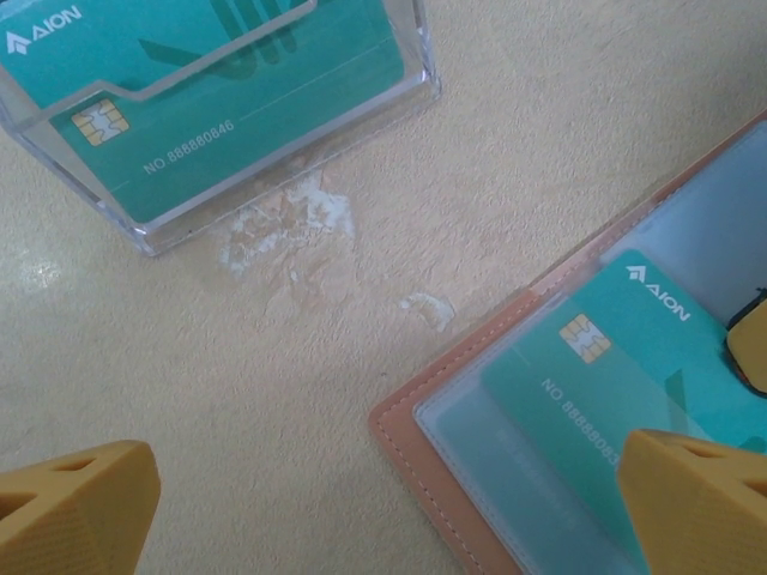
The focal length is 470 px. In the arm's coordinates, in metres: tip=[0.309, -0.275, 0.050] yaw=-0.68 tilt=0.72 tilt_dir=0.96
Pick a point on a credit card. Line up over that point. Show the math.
Credit card: at (599, 383)
Spot straight below the gripper: (389, 443)
Error right in the image ≈ 0.053 m
Error up in the image ≈ 0.016 m
Image right, in the arm's axes = (cos(yaw), sin(yaw)) = (cos(-0.68), sin(-0.68)) = (0.778, -0.629)
Image up, in the arm's axes = (-sin(yaw), cos(yaw)) = (0.629, 0.778)
Move = error right × image right + error up × image up = 0.053 × (0.778, -0.629) + 0.016 × (0.629, 0.778) = (0.051, -0.021) m
New position = tip + move = (0.309, -0.275) + (0.051, -0.021) = (0.360, -0.296) m
Length of the move = √(0.051² + (-0.021)²) = 0.055 m
Lined up to begin with (within 0.02 m)? 0.055 ≥ 0.02, so no
